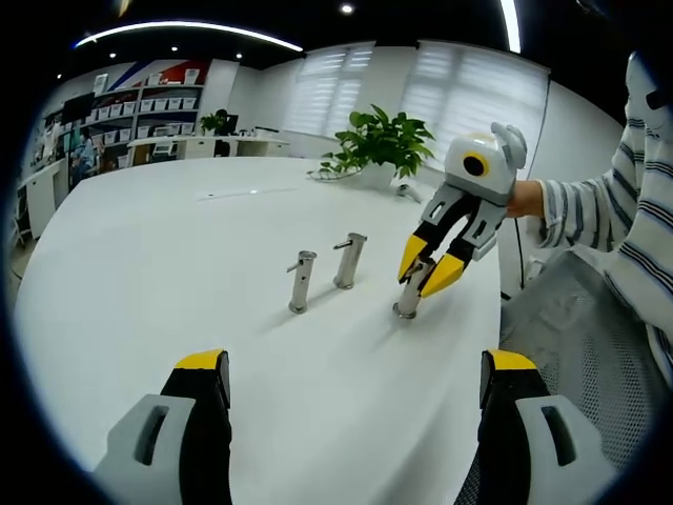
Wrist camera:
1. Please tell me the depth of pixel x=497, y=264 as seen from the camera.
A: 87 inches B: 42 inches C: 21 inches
C
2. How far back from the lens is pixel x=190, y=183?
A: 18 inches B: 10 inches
A
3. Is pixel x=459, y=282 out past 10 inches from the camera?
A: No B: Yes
B
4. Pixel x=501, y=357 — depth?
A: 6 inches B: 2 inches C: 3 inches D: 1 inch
C
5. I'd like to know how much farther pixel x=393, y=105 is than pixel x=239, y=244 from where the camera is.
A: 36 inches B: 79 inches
B
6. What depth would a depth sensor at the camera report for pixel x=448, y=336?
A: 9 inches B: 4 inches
A
